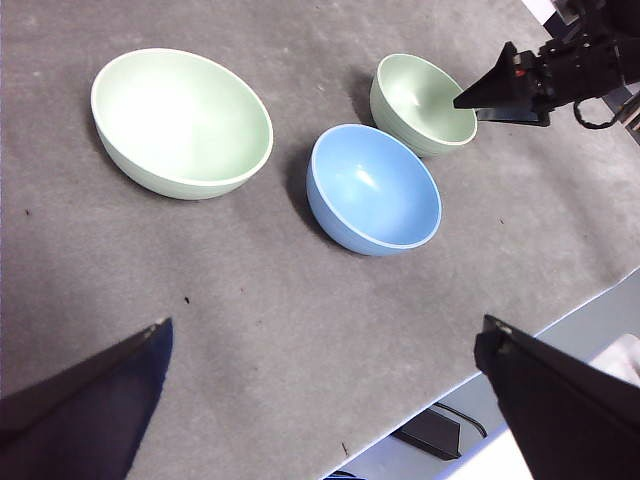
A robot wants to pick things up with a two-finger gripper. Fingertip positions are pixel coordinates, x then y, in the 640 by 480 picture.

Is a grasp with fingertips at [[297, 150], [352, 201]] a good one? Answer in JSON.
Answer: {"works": true}

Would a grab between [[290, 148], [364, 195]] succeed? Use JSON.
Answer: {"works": true}

